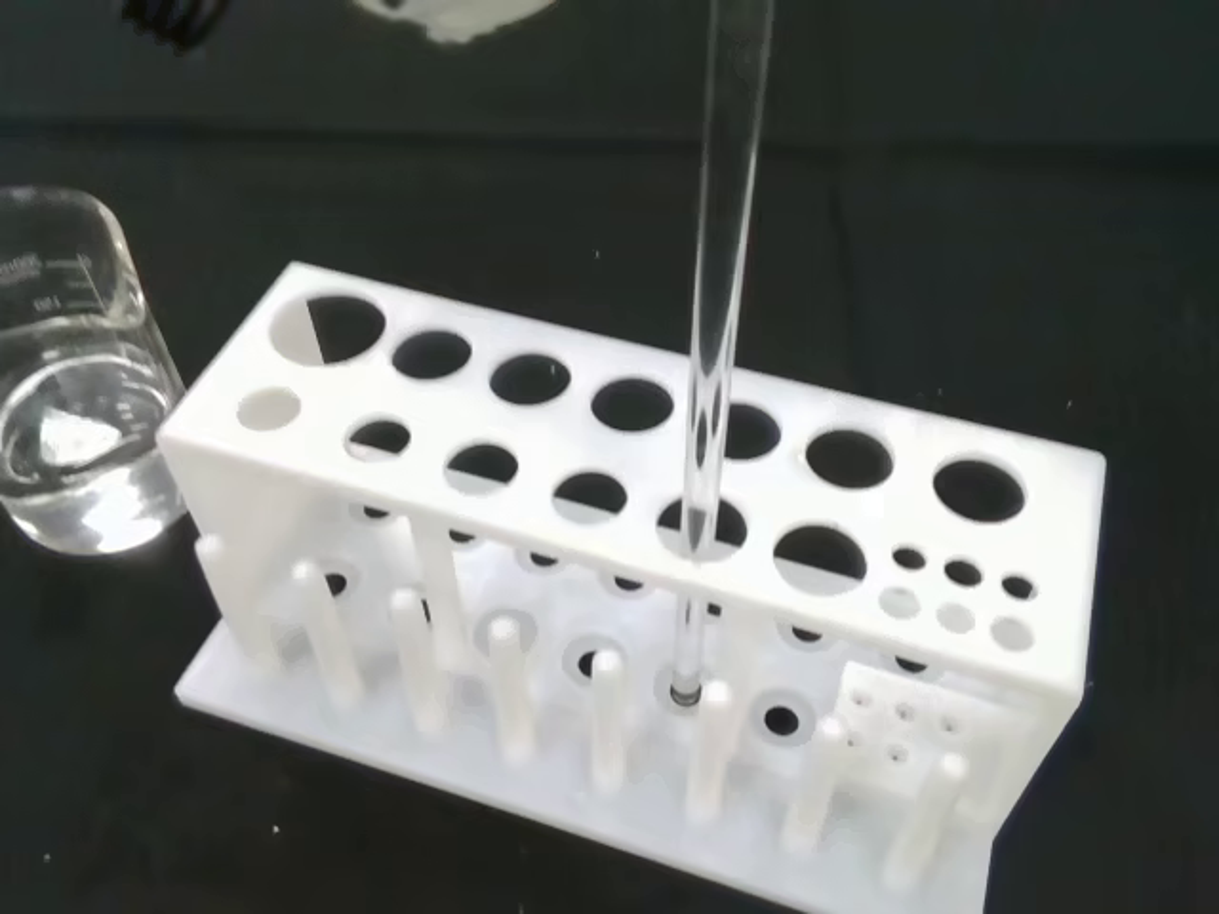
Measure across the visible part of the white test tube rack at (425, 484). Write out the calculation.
Physical size ≈ 22.5 cm
Opposite edges: (187, 501), (1073, 711)
Apparent size = √((1073 - 187)² + (711 - 501)²) = 911 px
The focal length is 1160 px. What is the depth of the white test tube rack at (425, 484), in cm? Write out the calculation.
Distance = focal length × physical size / apparent size = 1160 × 22.5 / 911 = 28.6 cm
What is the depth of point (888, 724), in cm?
31.6
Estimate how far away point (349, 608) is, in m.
0.358
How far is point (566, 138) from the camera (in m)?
0.521
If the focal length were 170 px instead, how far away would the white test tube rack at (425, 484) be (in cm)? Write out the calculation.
Distance = focal length × physical size / apparent size = 170 × 22.5 / 911 = 4.2 cm
